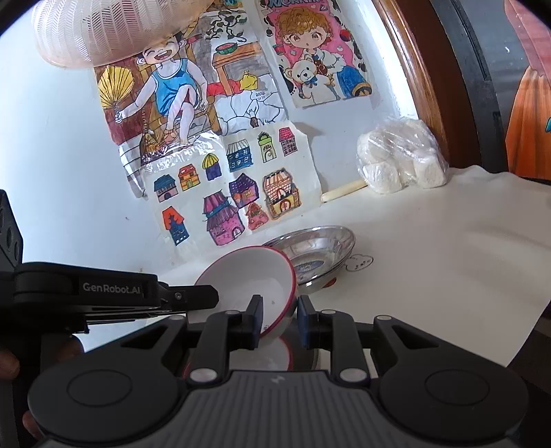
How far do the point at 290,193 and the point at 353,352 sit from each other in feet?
1.738

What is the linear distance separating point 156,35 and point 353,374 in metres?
0.632

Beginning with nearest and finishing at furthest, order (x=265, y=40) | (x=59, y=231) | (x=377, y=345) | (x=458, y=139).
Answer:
(x=377, y=345), (x=59, y=231), (x=265, y=40), (x=458, y=139)

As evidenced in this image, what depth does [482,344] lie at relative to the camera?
0.474 ft

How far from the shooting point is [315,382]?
0.172 ft

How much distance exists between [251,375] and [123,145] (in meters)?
0.530

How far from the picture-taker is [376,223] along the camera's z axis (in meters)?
0.421

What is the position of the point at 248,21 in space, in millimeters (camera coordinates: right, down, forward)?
(-71, -515, 436)

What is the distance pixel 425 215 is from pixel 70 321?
463 millimetres

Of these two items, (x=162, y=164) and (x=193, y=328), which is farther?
(x=162, y=164)

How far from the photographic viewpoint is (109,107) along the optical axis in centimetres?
39.0

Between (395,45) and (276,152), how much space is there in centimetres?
47.5

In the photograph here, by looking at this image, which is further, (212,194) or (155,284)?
(212,194)

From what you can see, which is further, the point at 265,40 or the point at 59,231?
the point at 265,40

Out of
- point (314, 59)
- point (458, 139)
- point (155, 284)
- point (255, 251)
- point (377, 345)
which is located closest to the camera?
point (377, 345)

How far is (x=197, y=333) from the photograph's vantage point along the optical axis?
8.6cm

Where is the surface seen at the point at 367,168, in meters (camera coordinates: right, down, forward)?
(0.197, -0.159, 0.530)

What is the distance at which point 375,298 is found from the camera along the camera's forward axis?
25.5 cm

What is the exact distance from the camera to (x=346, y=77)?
1.820 feet

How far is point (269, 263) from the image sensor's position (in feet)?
0.600

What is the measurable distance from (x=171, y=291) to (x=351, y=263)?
0.849ft

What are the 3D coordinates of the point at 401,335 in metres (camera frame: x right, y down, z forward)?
(0.043, 0.033, 0.077)

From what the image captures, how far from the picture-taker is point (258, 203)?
1.838 feet
